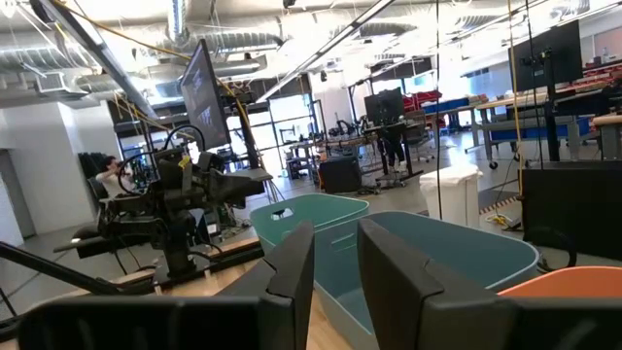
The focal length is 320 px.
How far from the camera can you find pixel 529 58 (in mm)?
2592

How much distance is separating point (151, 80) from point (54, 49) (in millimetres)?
1309

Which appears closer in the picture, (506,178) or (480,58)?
(506,178)

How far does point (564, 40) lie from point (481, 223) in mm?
1575

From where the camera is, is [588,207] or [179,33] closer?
[588,207]

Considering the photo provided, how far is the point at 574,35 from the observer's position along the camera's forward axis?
7.571 ft

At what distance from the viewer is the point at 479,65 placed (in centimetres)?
533.2

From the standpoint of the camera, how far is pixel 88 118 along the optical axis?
5014 mm

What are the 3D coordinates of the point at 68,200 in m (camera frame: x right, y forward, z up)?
(-3.777, 4.907, -0.378)

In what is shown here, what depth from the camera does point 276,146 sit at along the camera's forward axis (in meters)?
5.732

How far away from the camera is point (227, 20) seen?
4057 mm

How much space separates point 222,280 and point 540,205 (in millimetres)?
2261

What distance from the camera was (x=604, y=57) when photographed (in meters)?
4.667

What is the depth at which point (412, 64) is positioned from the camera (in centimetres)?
572.5

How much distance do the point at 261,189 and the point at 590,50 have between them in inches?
250.07

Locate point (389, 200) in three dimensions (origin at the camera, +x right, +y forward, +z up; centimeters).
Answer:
(109.3, 427.3, -32.6)

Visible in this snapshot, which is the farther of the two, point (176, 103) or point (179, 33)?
point (176, 103)

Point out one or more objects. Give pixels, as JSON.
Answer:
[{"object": "person", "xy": [118, 177]}]
